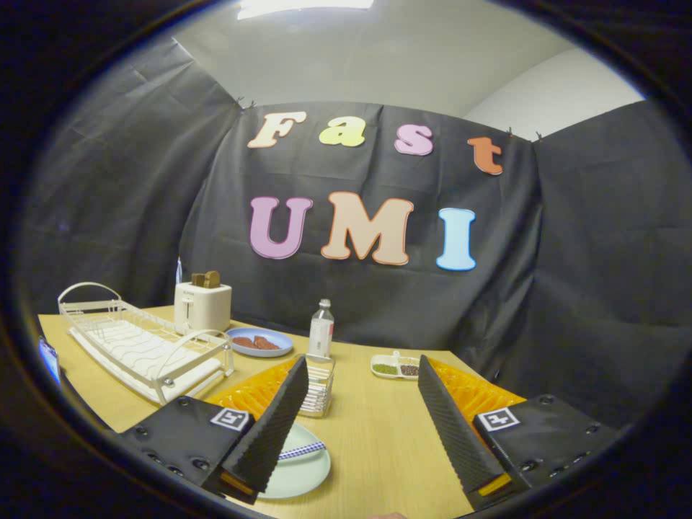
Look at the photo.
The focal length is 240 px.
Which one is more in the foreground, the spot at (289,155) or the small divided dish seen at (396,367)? small divided dish seen at (396,367)
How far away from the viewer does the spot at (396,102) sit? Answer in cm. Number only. 147.0
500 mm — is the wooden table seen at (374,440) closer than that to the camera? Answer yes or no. yes
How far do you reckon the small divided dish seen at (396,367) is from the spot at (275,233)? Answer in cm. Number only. 81.9
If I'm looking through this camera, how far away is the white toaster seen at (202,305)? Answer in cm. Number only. 57.2
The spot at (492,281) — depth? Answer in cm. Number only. 87.7
